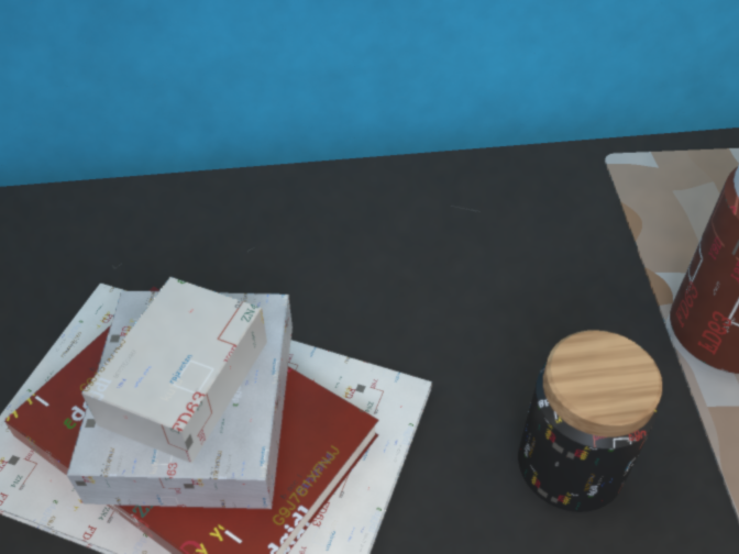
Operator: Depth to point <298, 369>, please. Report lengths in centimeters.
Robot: Point <298, 369> lies at roughly 52.6 cm from the camera.
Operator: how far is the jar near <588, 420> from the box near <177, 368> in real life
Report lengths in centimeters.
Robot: As the crow flies, the box near <177, 368> to the jar near <588, 420> is 20.7 cm.
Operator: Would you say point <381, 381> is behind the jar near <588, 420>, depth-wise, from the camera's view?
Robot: yes
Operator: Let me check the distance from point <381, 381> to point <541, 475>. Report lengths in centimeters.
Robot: The distance separating point <381, 381> and point <541, 475> is roughly 11.7 cm.
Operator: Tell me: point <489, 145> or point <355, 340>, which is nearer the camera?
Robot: Point <489, 145> and point <355, 340> differ in depth, and the closer of them is point <355, 340>.
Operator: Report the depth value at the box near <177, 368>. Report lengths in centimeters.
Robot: In this image, the depth of the box near <177, 368> is roughly 42.4 cm.
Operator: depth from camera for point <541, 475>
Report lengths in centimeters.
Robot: Point <541, 475> lies at roughly 45.7 cm from the camera.
